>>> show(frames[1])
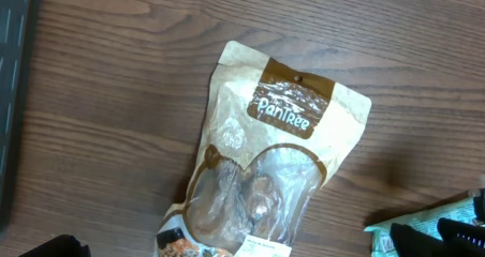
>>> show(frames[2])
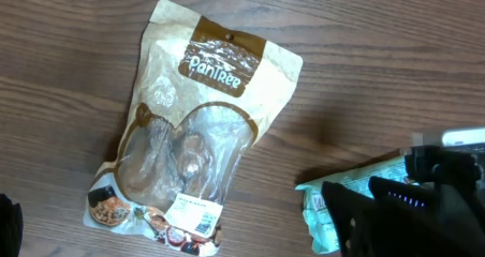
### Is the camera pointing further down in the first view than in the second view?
no

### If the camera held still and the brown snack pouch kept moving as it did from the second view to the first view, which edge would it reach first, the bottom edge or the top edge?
the bottom edge

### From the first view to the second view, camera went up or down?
down

